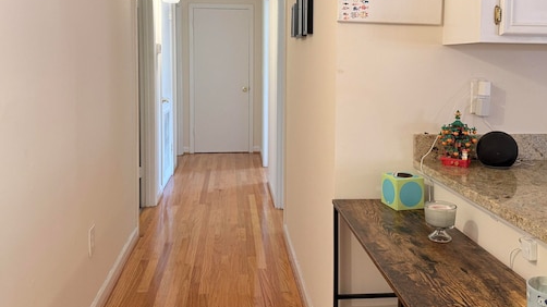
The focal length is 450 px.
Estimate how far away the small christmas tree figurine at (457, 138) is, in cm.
164.0
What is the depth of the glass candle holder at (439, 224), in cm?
136.2
